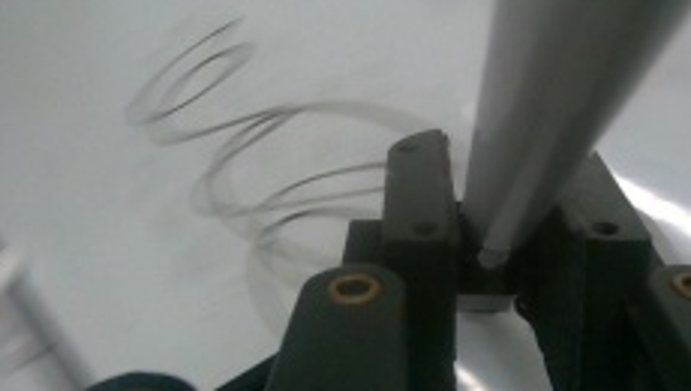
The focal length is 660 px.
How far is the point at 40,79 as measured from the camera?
0.23 metres

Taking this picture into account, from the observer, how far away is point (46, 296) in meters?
0.20

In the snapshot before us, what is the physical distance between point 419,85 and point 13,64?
0.17m

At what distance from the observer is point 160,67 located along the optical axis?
19.8 centimetres

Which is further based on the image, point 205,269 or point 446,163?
point 205,269

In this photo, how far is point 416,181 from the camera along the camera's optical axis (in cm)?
9.1

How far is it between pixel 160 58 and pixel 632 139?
0.14m

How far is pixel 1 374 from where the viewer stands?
0.22 metres

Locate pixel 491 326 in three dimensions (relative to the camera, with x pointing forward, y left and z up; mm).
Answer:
(97, -22, -19)

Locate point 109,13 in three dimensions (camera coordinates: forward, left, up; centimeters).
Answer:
(22.2, 7.7, 6.0)

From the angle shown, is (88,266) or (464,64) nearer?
(464,64)

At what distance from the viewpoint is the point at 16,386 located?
0.22m

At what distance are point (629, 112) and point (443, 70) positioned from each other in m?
0.04

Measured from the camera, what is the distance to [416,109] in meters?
0.14

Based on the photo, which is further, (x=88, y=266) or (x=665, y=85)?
(x=88, y=266)

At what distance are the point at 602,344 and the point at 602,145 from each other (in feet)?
0.17

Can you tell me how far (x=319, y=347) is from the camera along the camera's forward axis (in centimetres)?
6.4
